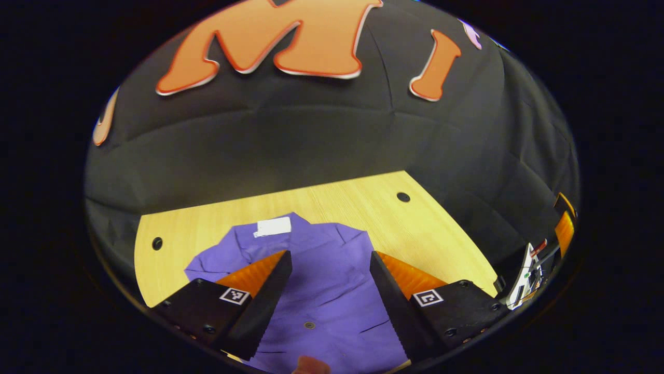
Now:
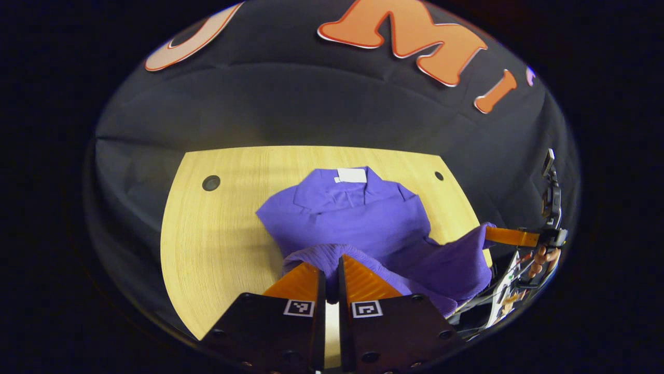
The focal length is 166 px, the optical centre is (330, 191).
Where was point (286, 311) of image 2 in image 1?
on the gripper
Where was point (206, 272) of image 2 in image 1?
hidden
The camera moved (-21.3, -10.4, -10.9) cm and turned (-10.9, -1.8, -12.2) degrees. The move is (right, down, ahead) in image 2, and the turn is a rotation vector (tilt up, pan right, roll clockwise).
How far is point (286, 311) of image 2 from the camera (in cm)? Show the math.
In image 1: it moves with the camera, so can't triangulate
Depth ≈ 5.7 cm
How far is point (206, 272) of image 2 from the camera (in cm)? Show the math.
In image 1: hidden, so can't triangulate
Depth ≈ 24.8 cm
